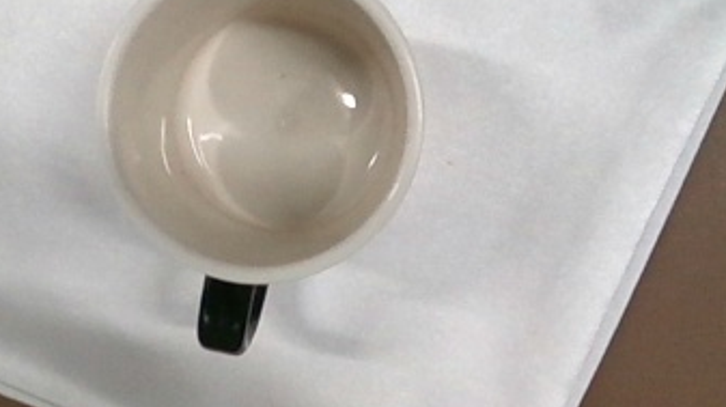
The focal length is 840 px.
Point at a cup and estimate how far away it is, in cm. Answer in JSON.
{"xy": [259, 89], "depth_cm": 32.0}
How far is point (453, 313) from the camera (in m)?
0.325
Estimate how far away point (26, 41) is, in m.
0.322
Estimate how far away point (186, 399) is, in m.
0.331
